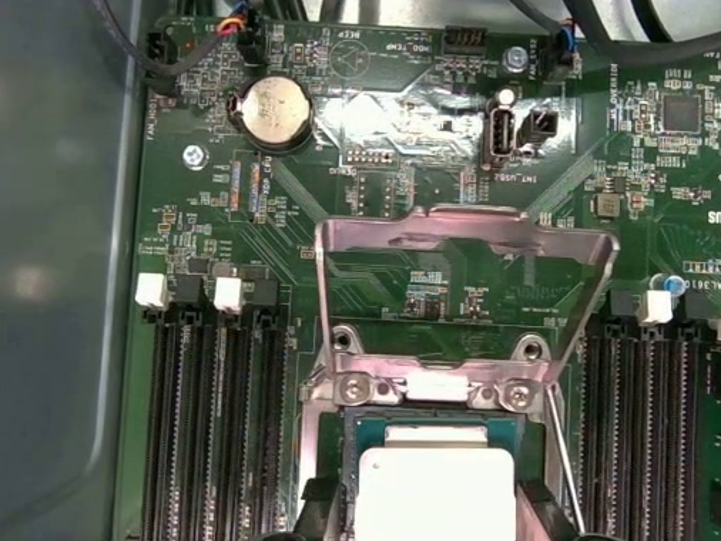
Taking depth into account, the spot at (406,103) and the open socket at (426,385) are 8.3 centimeters apart.
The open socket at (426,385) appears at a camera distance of 15.8 centimeters.
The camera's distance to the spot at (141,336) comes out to 16.5 centimeters.
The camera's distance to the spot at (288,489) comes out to 16.3 centimeters.
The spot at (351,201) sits 16.8 centimeters from the camera.
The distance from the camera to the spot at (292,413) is 16.4 centimeters.
